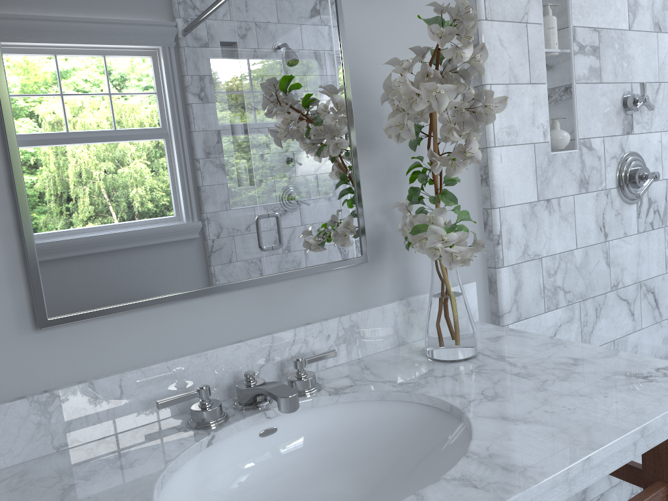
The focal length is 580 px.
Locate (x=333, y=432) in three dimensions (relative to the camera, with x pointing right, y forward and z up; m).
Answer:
(0.00, 1.15, -0.36)

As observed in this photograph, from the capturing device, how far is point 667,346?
369cm

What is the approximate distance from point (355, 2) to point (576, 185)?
3318mm

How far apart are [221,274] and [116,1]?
532mm

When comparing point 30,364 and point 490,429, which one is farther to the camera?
point 30,364

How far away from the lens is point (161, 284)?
1095 millimetres

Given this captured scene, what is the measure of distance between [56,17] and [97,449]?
744mm

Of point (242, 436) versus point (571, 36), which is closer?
point (242, 436)

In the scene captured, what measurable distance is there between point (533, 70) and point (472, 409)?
13.5 ft

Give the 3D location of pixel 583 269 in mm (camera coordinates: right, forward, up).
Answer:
(1713, 3972, -128)

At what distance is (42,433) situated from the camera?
1004 millimetres

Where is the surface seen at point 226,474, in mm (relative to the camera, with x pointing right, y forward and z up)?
(-193, 1035, -401)

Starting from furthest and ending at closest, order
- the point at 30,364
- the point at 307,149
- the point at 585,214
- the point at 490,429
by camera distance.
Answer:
the point at 585,214
the point at 307,149
the point at 30,364
the point at 490,429

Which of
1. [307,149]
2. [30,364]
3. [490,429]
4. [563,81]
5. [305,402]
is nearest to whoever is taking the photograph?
[490,429]

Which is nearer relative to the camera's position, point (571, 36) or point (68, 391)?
point (68, 391)

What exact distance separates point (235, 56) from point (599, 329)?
3417 millimetres

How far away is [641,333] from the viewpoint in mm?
3737

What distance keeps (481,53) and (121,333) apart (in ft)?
2.77

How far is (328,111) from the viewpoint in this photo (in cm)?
127

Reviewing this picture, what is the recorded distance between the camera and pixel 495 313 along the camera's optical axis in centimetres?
159

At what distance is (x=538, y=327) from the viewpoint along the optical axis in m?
3.98

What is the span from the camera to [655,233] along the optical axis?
3.92m

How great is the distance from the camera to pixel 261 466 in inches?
42.8
